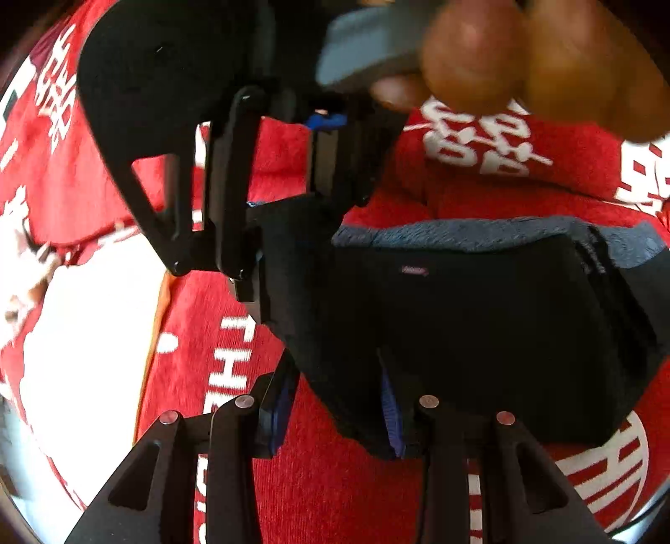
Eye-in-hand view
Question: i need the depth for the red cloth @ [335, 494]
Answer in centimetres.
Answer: I'd estimate 12.7 centimetres.

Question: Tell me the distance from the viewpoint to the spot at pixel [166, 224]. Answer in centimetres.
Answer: It's about 7.0 centimetres away.

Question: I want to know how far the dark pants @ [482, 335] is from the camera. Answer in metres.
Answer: Approximately 0.167 metres.

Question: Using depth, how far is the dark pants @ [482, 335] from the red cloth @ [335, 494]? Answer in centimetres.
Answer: approx 15.1 centimetres

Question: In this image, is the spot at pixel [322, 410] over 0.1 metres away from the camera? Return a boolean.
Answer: True

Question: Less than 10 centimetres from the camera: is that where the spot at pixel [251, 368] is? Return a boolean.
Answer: False

